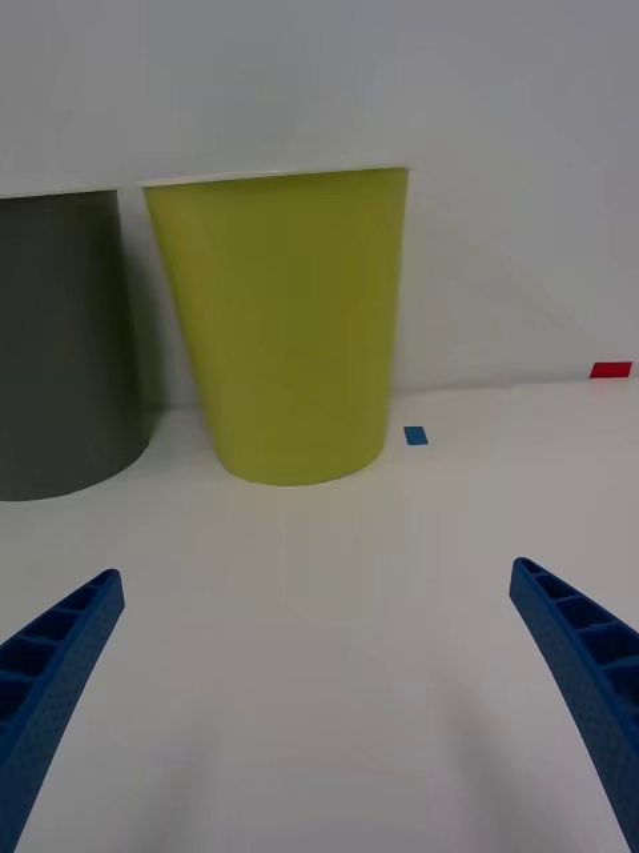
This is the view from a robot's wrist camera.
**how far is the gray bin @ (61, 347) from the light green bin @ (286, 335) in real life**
Approximately 17.1 centimeters.

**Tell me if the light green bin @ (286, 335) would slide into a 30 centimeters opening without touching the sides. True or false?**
True.

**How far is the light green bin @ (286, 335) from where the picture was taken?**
The light green bin @ (286, 335) sits about 36.0 centimeters away.

